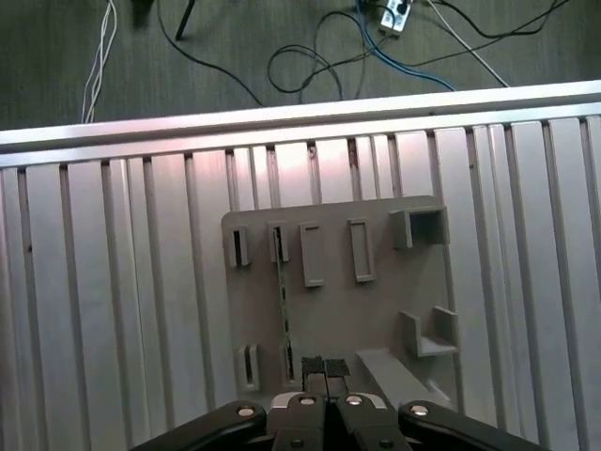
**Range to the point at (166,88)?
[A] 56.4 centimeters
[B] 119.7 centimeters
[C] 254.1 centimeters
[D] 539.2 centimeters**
[B]

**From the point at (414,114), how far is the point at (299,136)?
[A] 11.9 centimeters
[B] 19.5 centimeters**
[A]

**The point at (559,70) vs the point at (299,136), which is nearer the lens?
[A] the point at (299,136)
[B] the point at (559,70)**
[A]

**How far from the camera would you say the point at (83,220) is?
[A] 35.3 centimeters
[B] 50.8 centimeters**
[A]

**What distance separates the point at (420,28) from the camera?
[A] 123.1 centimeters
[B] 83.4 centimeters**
[A]

